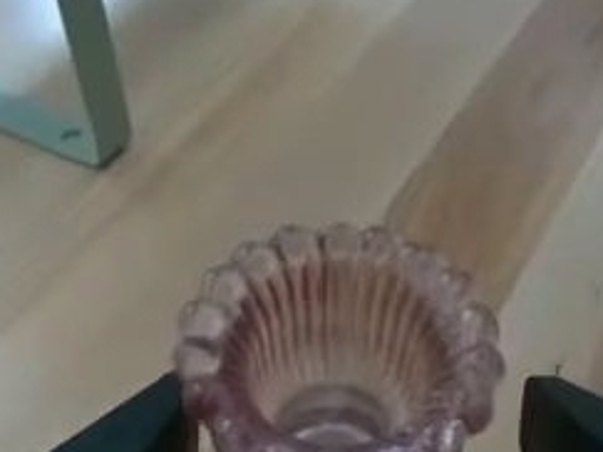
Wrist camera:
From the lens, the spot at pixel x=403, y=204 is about 242 mm away.
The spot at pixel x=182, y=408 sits 91 mm from the camera.
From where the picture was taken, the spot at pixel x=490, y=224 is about 236 mm away.
